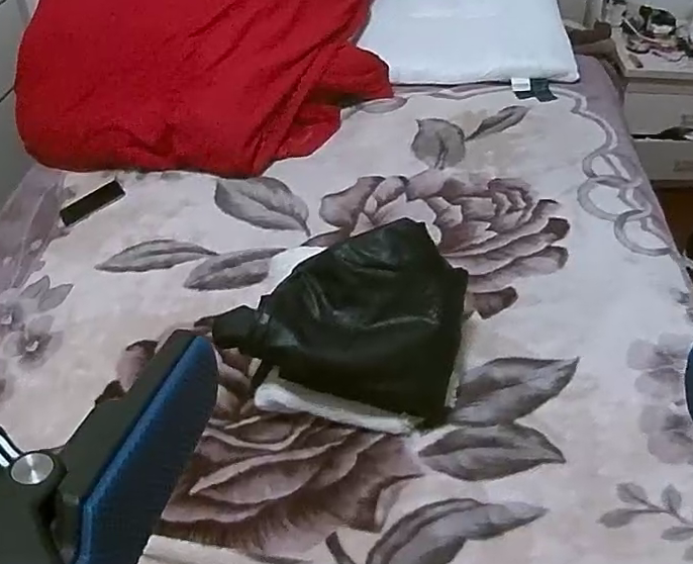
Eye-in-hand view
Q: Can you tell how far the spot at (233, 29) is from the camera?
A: About 130.8 centimeters
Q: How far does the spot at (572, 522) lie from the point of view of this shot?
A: About 73.0 centimeters
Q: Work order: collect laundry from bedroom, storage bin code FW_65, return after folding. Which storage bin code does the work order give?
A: FW_65
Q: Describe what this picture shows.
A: A bed with a floral blanket holds a bunched red cloth, a white pillow and a shiny black item resting on something white, with part of a blue and black gripper at the lower left.
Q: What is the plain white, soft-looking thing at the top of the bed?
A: It is a pillow.
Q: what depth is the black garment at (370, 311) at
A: About 83.3 centimeters
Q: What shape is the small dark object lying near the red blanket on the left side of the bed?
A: It is a thin, flat rectangle.
